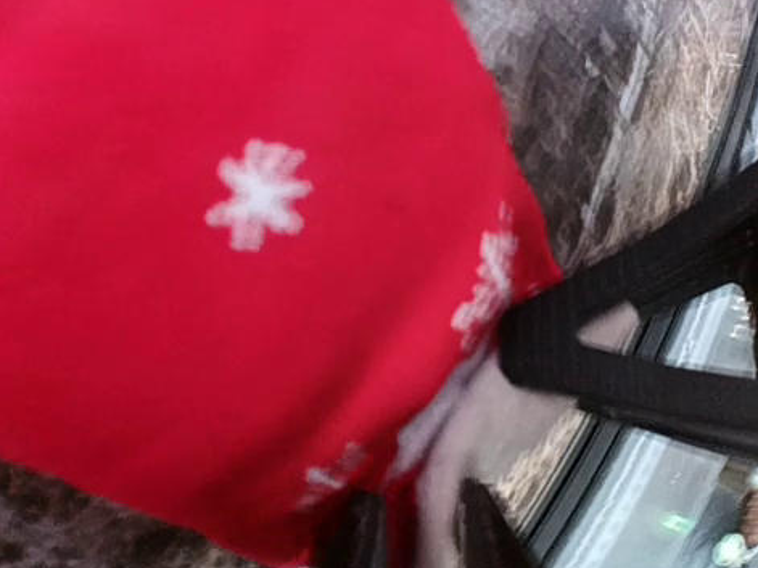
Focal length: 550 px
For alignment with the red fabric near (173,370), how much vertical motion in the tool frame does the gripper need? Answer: Estimate: 0.042 meters up.
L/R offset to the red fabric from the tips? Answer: Roughly 0.031 meters left.
